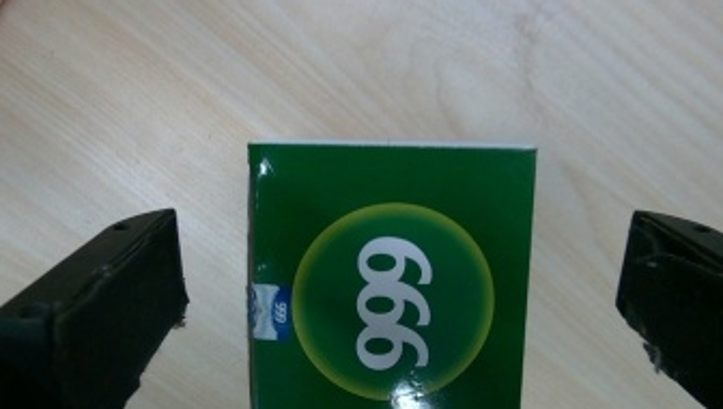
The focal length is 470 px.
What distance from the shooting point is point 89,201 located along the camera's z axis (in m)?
0.195

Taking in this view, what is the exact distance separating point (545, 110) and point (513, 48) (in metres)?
0.030

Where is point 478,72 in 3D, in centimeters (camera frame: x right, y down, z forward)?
(4.9, -5.6, 19.6)

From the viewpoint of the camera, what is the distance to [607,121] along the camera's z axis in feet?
0.661

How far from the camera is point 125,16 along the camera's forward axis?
18.6 cm

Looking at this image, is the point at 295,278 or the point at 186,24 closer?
the point at 295,278

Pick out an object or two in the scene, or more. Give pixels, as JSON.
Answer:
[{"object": "carton", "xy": [390, 367]}]

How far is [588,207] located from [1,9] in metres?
0.258

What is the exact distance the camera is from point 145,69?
0.190 metres

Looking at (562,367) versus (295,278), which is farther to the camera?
(562,367)

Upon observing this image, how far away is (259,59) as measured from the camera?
19.1 centimetres

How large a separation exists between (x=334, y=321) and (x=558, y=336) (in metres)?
0.137

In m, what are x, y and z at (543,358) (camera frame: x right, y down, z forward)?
(0.082, 0.069, 0.212)

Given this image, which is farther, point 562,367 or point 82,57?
point 562,367

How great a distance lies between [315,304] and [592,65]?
0.525ft

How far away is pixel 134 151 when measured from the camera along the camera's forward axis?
0.194m

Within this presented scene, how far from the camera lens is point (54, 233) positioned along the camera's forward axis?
0.196m

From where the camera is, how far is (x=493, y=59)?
0.196 metres
